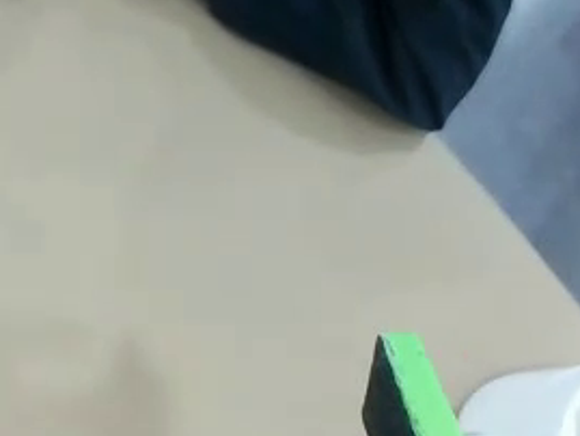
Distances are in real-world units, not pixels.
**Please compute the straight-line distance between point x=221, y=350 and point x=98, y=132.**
About 0.174 m.

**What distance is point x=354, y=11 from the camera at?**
Looks like 0.550 m.

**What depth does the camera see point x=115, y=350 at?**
Roughly 0.511 m.

